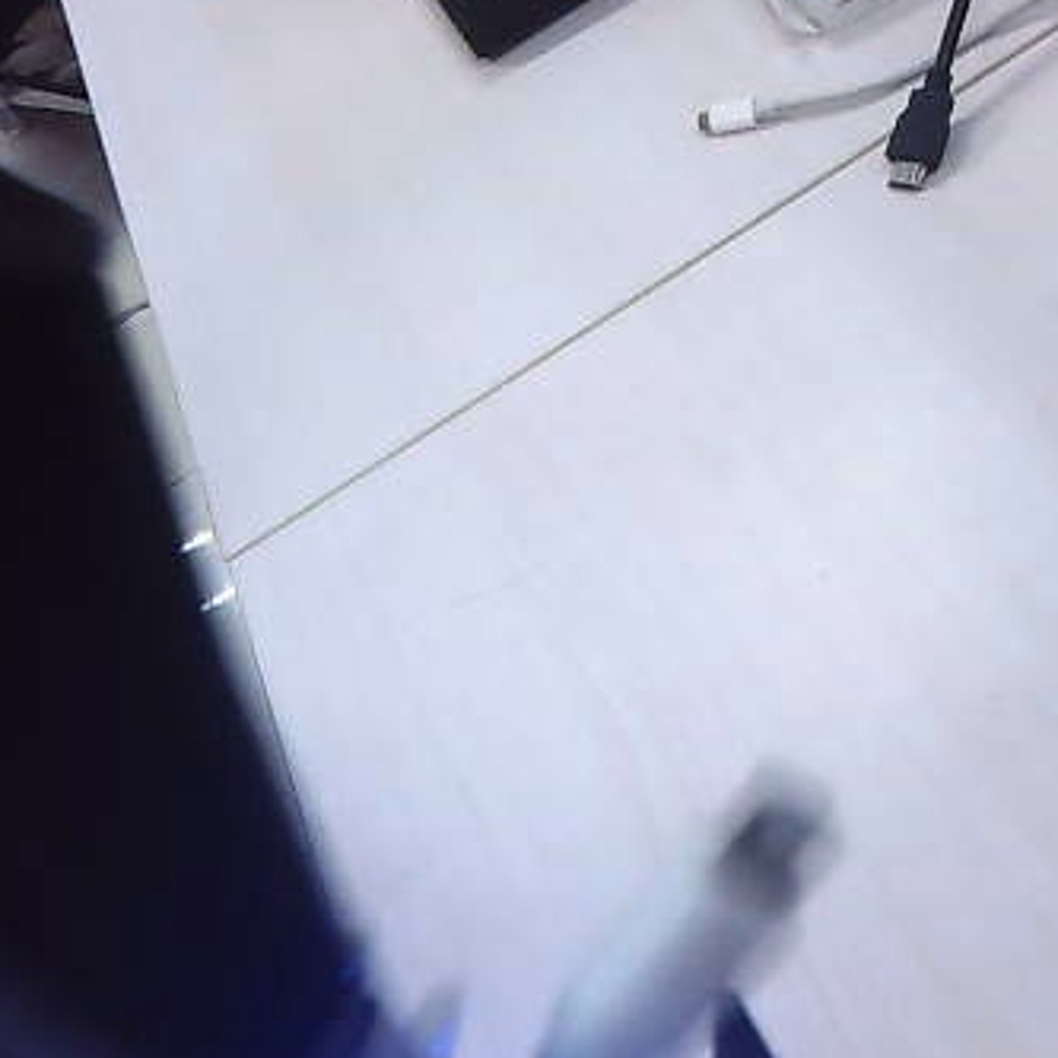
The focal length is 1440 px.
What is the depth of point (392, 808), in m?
0.464
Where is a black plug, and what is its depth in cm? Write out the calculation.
Pixel: (916, 150)
Endpoints: (896, 188), (948, 83)
Size in pixels = sqrt((948 - 896)^2 + (188 - 83)^2) = 117 px
Physical size: about 4.5 cm
Distance = focal length * physical size / size in pixels = 1440 * 4.5 / 117 = 55.4 cm
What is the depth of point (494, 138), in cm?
66.7
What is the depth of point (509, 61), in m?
0.701
